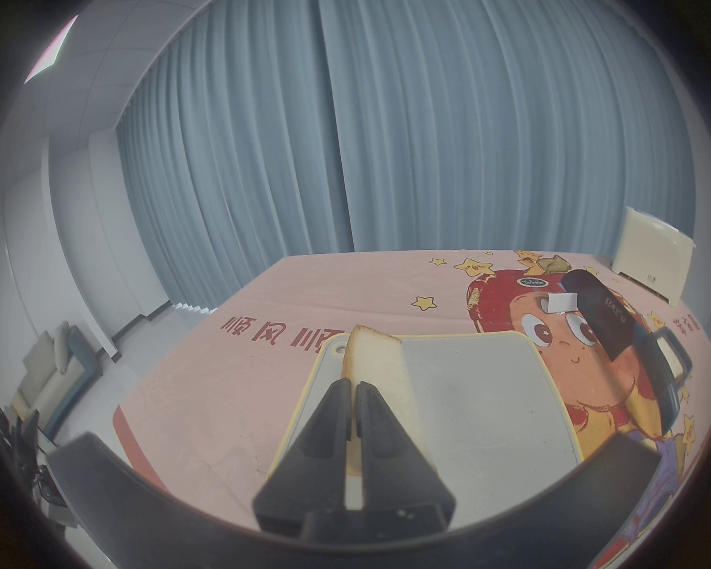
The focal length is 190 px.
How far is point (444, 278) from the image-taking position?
0.333 m

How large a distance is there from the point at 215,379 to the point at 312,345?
5.57 inches

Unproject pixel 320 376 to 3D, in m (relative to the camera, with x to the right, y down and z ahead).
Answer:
(-0.037, 0.100, 0.194)

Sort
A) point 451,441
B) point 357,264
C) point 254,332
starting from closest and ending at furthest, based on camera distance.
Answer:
point 451,441 < point 254,332 < point 357,264

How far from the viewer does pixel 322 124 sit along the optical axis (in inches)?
28.94

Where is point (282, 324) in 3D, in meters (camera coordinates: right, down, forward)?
(-0.113, 0.063, 0.289)

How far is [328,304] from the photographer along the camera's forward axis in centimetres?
31.9

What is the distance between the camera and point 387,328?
0.814ft

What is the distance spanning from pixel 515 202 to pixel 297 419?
42.16 inches

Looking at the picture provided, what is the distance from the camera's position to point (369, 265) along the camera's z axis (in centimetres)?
42.7

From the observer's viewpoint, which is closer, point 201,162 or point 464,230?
point 464,230

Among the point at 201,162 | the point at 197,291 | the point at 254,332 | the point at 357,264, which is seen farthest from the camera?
the point at 197,291

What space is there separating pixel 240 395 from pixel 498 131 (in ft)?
3.745

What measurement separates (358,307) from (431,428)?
0.197m

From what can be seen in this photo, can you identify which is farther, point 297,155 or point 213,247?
point 213,247

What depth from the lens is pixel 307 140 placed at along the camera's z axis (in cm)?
79.7

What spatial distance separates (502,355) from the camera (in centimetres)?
17.0

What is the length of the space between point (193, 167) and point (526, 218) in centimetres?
213.2

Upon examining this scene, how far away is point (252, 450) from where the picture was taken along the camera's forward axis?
0.128 meters

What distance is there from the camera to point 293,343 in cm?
25.0

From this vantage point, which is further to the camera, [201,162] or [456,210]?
[201,162]

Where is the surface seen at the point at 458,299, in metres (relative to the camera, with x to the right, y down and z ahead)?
(0.159, 0.022, 0.273)

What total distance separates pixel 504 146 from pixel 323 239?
100.5 cm
